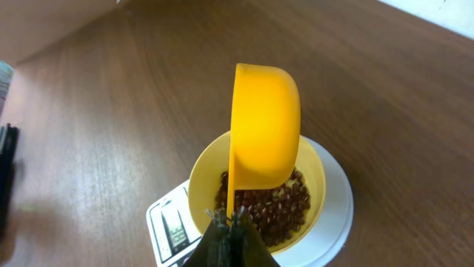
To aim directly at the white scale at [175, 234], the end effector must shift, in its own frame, down.
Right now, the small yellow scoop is 41 millimeters from the gripper tips.
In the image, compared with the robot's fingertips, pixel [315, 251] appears lower.
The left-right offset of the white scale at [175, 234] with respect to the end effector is 68 millimeters to the left.
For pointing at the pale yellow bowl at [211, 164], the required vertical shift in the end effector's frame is down.
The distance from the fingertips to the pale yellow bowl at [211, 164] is 149 millimeters.
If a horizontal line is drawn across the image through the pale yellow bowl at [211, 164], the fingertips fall below it.
